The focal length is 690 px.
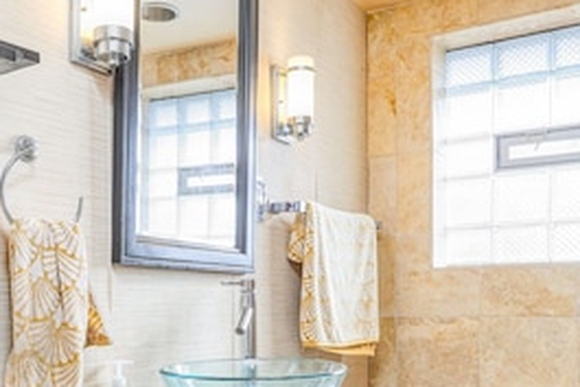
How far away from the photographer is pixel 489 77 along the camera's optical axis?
9.34 ft

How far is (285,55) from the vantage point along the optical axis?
2335 millimetres

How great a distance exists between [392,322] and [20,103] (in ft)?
5.84

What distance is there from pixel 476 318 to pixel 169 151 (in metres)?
1.42

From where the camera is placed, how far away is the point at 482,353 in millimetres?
2536

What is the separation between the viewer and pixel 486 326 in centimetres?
255

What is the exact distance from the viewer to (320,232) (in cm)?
222

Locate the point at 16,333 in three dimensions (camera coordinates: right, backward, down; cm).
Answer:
(-51, -122, 26)

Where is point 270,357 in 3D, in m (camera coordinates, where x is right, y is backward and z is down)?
(-0.06, -2.07, 0.51)

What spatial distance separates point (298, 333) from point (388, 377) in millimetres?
606

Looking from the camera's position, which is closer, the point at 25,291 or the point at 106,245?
the point at 25,291

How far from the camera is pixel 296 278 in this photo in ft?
7.54

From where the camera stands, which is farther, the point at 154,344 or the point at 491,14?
the point at 491,14

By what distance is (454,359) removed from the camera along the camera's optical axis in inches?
101

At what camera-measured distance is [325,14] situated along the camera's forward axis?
2.63 metres

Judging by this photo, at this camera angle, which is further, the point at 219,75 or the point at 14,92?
the point at 219,75

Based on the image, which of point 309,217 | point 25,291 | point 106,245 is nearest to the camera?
point 25,291

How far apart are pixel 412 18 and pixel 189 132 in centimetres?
140

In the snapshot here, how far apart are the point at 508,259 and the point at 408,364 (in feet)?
1.80

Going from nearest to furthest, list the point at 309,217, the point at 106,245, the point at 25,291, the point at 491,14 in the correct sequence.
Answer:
the point at 25,291, the point at 106,245, the point at 309,217, the point at 491,14

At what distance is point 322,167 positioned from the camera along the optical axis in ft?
8.25

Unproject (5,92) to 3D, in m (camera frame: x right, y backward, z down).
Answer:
(-0.54, -1.31, -0.19)

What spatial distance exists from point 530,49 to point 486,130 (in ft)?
1.08
